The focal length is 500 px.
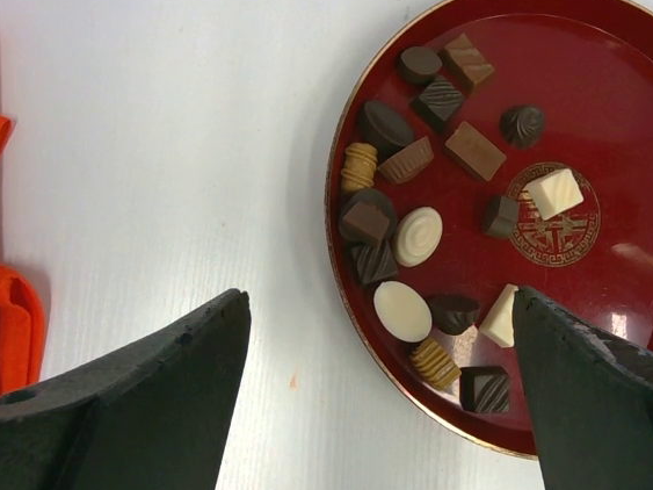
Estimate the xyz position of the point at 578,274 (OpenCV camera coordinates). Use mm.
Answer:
(166, 20, 314)

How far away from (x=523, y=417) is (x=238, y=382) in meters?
0.23

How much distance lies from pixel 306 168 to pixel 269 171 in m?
0.02

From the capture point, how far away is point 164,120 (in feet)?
1.02

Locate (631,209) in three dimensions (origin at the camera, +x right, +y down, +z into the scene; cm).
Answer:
(20.9, -2.4, 32.0)

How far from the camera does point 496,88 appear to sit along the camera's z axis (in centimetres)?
32.0

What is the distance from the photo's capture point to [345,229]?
0.936 feet

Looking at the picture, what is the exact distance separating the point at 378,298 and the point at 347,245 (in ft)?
0.12

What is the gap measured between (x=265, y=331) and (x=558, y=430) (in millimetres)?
218

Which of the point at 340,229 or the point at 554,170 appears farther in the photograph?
the point at 554,170

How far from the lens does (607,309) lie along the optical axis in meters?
0.31

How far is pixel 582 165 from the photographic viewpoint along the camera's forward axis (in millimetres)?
320

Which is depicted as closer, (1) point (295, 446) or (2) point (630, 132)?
(1) point (295, 446)

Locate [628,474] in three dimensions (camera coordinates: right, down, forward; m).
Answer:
(0.047, 0.036, 0.074)

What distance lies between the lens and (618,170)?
12.66 inches

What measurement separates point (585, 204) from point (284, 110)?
0.677 ft

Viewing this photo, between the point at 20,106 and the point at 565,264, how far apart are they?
345mm

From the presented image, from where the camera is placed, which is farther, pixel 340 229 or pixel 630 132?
pixel 630 132

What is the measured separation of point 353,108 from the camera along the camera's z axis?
11.69 inches

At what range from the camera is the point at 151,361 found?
0.10 metres

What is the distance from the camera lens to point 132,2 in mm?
316
